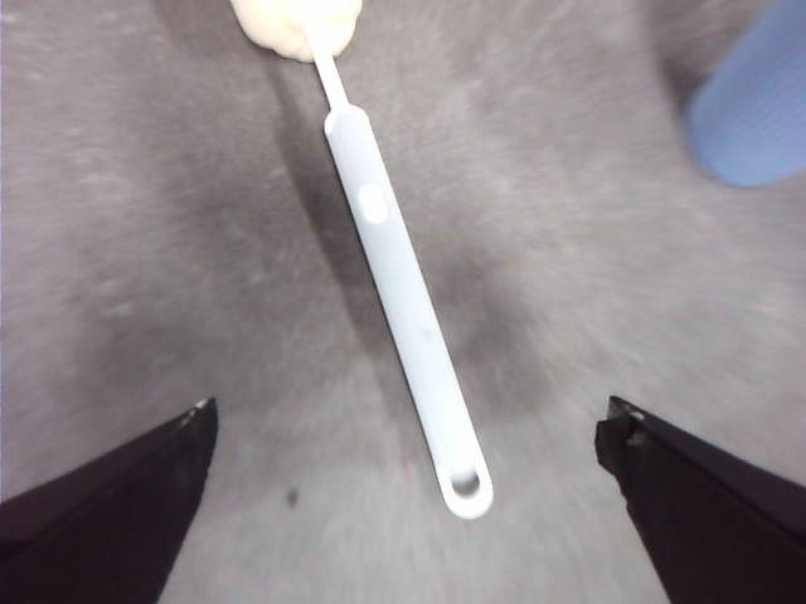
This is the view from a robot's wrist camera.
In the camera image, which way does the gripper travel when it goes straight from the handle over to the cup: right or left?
Right

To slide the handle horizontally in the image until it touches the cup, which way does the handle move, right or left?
Right

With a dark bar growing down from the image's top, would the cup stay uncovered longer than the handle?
No

